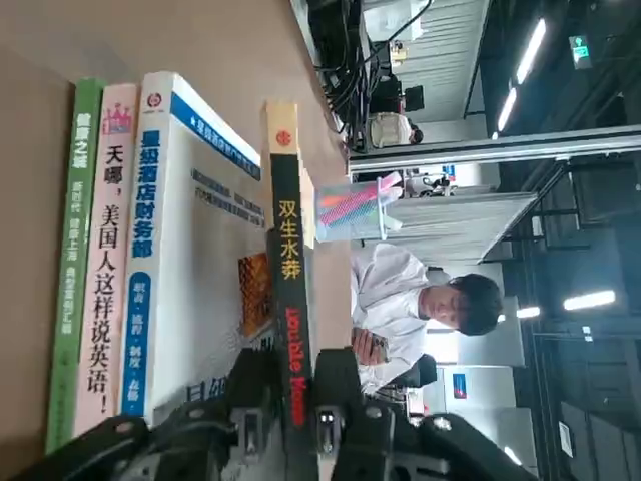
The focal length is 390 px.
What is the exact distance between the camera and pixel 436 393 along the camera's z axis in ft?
19.804

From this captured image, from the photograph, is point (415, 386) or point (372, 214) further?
point (415, 386)

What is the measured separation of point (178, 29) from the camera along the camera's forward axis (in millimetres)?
240

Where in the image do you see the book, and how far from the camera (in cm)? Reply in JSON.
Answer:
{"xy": [286, 251], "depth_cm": 12.3}

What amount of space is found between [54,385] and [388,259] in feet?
4.176

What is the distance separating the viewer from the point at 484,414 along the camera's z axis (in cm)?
584.6

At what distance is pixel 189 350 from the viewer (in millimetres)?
156

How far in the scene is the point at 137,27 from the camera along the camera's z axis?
20.2 cm

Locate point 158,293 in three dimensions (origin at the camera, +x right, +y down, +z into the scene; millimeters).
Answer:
(-59, 17, 139)

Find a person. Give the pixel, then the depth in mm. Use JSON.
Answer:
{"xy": [421, 311], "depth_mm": 1392}

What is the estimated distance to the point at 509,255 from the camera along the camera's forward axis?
6216 millimetres

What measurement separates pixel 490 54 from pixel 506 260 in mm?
3082

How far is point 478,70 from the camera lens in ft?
18.789

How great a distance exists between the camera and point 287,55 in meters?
0.473

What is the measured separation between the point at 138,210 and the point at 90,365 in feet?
0.192

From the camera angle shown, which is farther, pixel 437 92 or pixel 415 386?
pixel 437 92

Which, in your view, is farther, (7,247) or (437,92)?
(437,92)

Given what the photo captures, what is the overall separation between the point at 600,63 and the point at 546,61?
44.51 inches

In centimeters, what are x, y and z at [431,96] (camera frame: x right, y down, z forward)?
(169.7, -233.5, 608.7)
